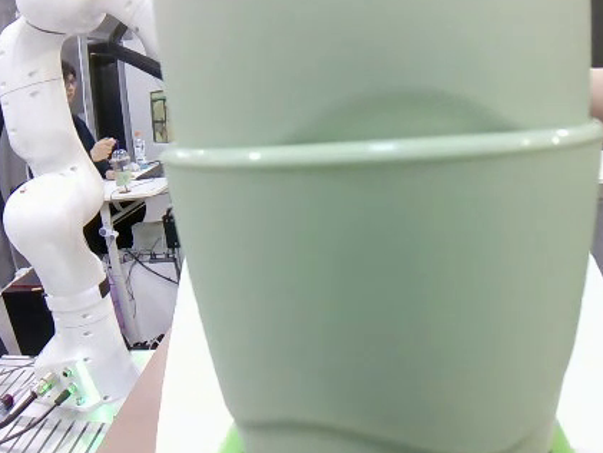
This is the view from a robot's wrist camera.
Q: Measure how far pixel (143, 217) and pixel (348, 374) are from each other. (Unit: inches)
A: About 108.2 inches
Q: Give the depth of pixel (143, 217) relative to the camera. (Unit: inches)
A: About 105.6 inches
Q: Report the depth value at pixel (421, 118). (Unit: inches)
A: About 2.3 inches
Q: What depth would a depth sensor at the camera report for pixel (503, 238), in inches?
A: About 2.4 inches
